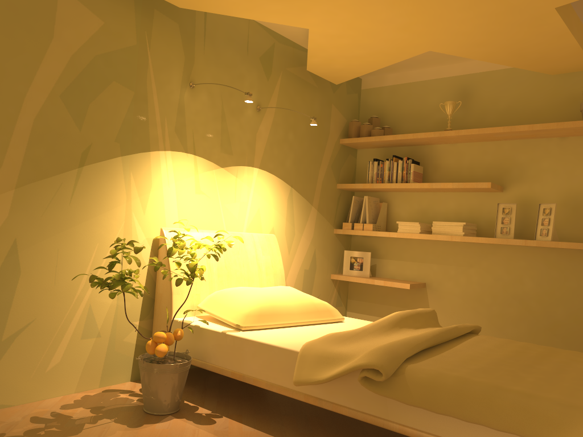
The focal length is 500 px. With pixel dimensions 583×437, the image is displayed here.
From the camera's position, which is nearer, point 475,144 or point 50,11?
point 50,11

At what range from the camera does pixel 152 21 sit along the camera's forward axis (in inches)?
115

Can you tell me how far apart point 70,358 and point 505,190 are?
3.18 metres

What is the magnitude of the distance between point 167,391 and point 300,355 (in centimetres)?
70

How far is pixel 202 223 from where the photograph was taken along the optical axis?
3272mm

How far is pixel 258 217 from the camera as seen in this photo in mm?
3681

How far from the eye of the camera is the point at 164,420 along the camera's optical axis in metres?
2.35

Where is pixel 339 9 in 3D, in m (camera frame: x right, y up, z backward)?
(0.26, 1.15, -2.78)

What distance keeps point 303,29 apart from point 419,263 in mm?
2099

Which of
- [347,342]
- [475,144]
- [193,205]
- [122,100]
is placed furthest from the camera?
[475,144]

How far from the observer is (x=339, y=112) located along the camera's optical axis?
14.6ft

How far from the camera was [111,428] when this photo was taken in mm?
2220

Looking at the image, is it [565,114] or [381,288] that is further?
[381,288]

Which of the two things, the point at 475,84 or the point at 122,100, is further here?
the point at 475,84

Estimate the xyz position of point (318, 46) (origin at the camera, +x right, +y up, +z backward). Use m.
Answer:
(0.18, 1.14, -3.33)

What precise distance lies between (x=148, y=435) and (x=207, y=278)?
1082 millimetres

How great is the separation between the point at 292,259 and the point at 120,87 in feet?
6.15

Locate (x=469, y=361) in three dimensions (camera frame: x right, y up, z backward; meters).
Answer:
(0.75, -0.60, -2.12)

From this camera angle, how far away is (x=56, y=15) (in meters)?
2.49

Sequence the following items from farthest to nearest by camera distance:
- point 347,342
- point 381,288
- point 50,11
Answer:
point 381,288 > point 50,11 > point 347,342

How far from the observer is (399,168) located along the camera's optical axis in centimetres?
417

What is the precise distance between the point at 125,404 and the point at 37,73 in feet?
5.51

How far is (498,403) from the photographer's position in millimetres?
1692
